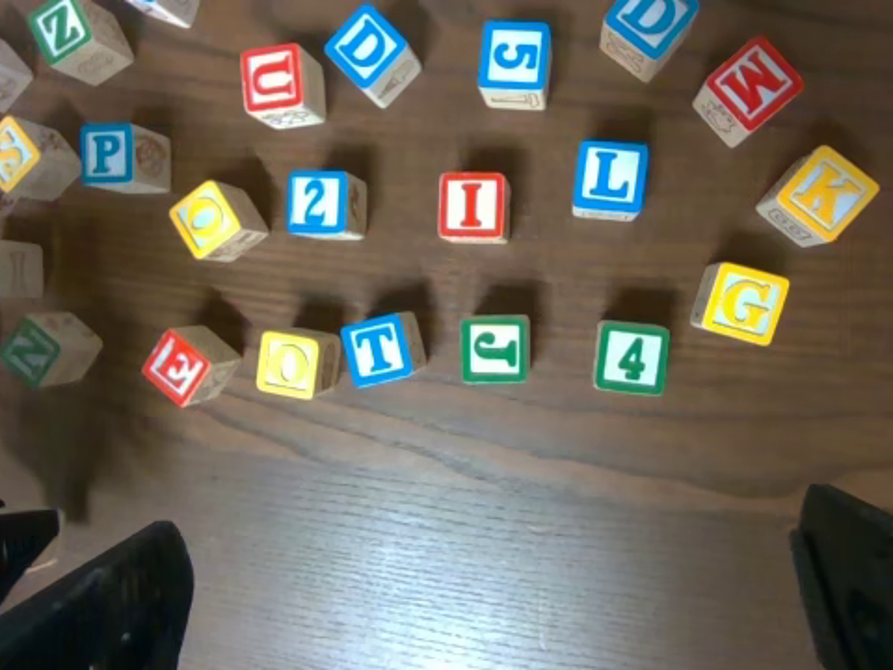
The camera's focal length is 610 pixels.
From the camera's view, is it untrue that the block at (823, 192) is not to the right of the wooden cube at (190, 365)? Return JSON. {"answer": "yes"}
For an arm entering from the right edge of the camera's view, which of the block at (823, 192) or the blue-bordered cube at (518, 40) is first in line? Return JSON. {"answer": "the block"}
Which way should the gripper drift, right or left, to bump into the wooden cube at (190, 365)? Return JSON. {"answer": "left"}
